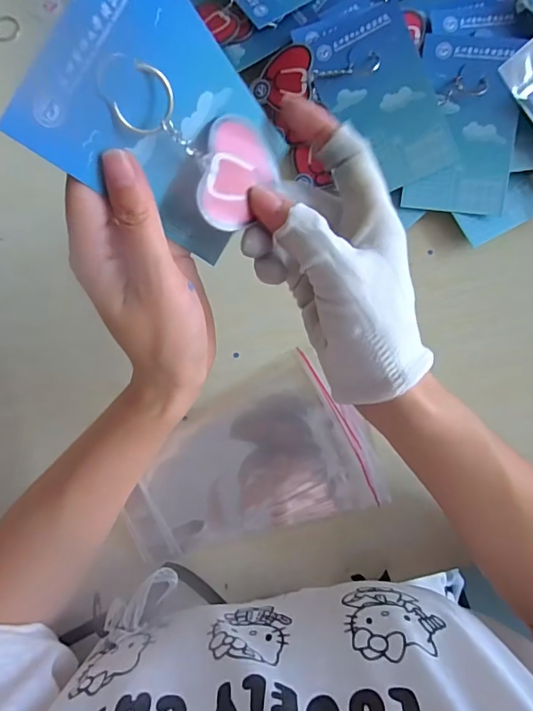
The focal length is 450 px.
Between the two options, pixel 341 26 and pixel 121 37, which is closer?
pixel 121 37

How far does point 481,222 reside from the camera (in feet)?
1.212

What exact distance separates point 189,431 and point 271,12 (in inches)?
14.26

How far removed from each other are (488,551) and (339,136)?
0.253 metres

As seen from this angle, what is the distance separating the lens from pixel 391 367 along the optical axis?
21.7cm

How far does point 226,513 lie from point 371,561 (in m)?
0.116

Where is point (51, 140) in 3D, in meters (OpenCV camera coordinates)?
(-0.079, -0.079, 0.162)

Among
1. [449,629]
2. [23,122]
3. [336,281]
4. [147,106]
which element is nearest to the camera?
[23,122]

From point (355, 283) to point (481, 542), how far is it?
18.5cm

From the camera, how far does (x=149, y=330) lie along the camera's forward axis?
202 millimetres

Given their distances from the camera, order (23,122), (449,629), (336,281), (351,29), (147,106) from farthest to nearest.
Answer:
1. (351,29)
2. (449,629)
3. (336,281)
4. (147,106)
5. (23,122)

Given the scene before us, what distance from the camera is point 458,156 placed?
36.2 centimetres

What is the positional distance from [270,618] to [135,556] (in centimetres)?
12.8

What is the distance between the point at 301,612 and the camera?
0.883ft

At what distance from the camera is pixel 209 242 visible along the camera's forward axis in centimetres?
25.1

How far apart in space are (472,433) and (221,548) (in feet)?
0.707

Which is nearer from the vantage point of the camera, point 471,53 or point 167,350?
point 167,350

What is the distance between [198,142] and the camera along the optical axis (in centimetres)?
21.0

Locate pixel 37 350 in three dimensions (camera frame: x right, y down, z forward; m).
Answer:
(-0.196, -0.004, 0.378)

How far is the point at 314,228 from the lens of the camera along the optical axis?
209 millimetres

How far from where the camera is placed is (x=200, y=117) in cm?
20.3

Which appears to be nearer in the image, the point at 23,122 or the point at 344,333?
the point at 23,122

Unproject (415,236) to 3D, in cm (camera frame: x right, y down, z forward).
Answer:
(12.3, -9.9, 37.7)
